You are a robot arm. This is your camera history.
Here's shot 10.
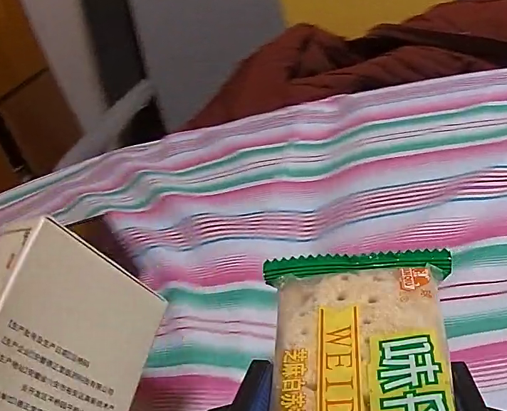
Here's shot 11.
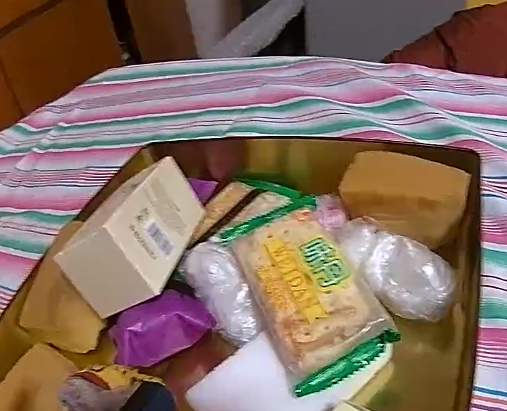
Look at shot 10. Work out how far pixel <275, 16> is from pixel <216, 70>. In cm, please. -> 18.6 cm
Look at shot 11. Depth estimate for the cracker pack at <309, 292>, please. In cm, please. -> 20.5 cm
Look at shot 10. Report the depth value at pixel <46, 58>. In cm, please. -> 136.5 cm
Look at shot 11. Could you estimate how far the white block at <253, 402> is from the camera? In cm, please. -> 18.5 cm
